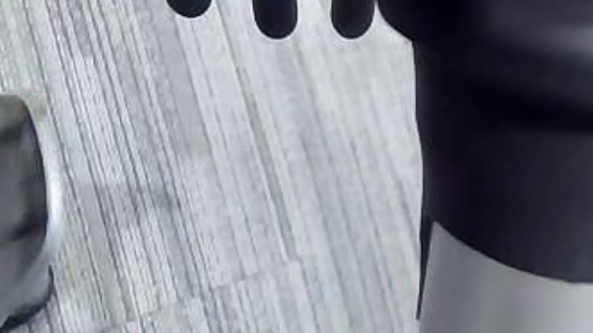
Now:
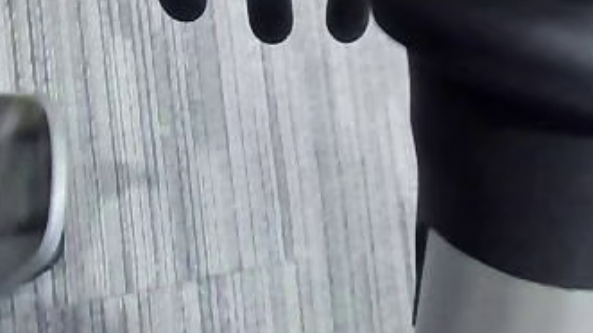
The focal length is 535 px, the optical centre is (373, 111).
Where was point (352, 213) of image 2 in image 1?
[351, 202]
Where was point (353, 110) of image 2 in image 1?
[336, 96]
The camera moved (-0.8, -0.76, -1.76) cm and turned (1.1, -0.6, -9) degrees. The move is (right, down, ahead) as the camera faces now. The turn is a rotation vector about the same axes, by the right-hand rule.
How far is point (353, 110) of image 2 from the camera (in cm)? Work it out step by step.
Match in image 1: (336, 96)
Lens distortion: small
Corrected for the turn = (336, 96) rotated by (-1.1, 0.6, 9) degrees = (344, 101)
Parallax in x = 344 − 353 = -9 px, too small to triangulate
Depth by eye ≈ 51.3 cm
